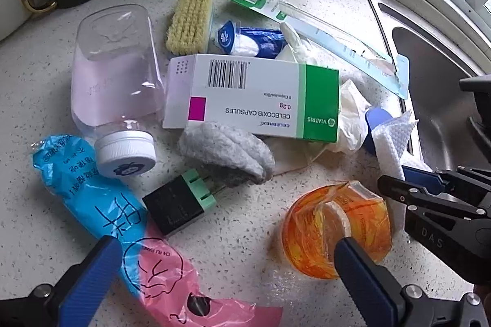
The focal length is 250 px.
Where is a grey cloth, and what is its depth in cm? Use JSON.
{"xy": [234, 156], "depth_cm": 13.5}
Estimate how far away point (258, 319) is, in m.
0.121
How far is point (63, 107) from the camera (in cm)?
17.9
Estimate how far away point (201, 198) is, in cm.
14.6
